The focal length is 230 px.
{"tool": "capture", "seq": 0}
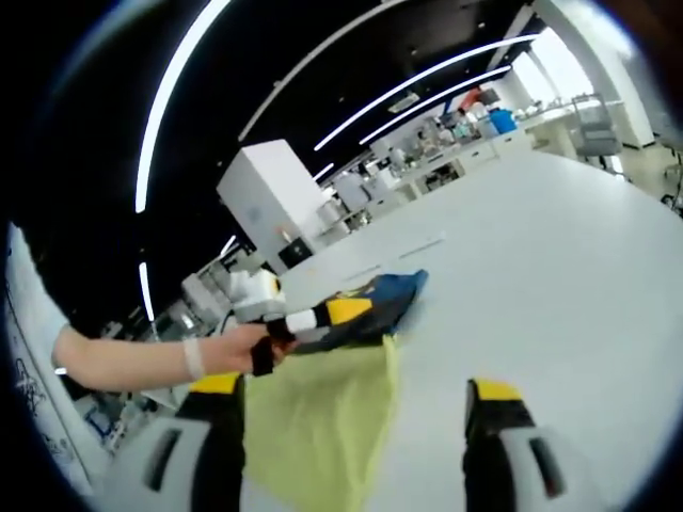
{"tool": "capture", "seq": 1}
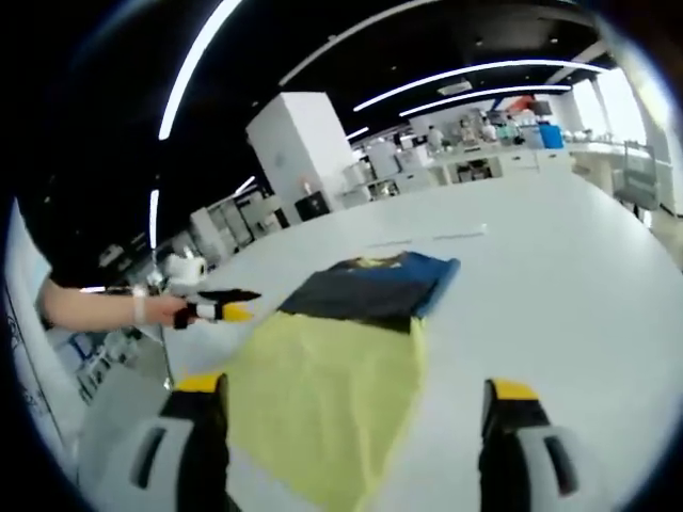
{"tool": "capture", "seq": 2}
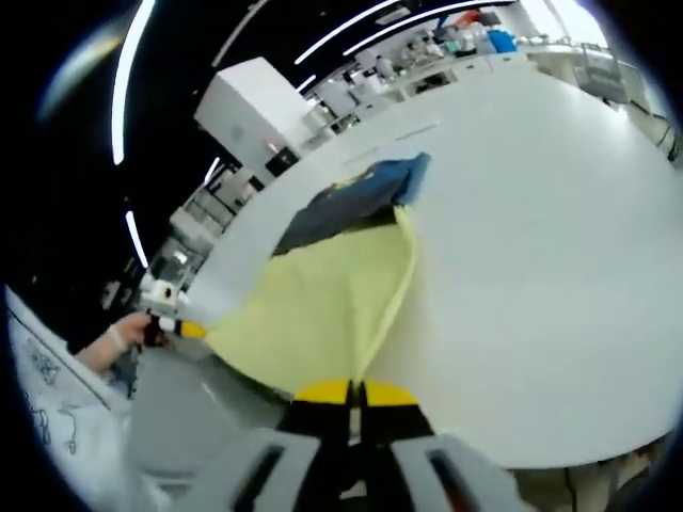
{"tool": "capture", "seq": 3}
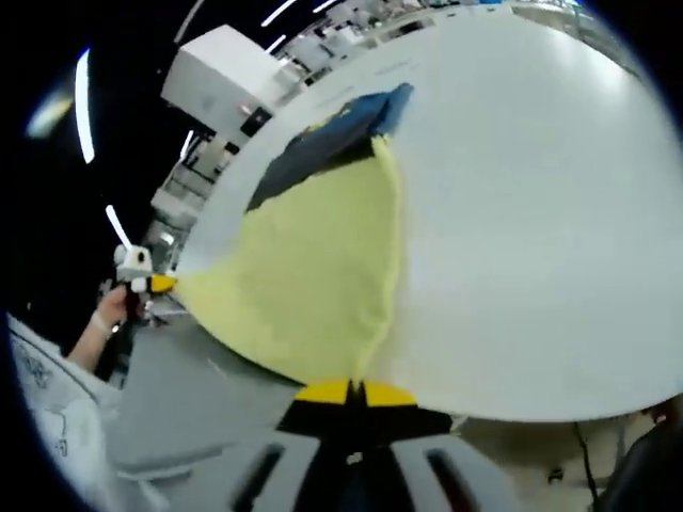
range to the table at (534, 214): 0.10 m
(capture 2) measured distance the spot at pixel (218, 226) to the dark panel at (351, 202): 6.58 m
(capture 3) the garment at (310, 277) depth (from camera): 0.19 m
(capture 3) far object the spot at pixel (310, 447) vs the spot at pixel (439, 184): The spot at pixel (439, 184)
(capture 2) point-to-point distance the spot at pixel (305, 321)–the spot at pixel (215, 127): 3.72 m
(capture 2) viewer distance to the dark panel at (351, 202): 0.36 m
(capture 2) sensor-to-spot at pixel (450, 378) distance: 0.14 m
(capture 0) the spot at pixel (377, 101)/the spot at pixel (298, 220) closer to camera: The spot at pixel (298, 220)
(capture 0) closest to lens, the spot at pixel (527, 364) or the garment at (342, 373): The spot at pixel (527, 364)
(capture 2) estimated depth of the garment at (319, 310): 0.23 m
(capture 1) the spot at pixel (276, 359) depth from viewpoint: 0.32 m
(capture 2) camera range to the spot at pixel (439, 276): 0.19 m
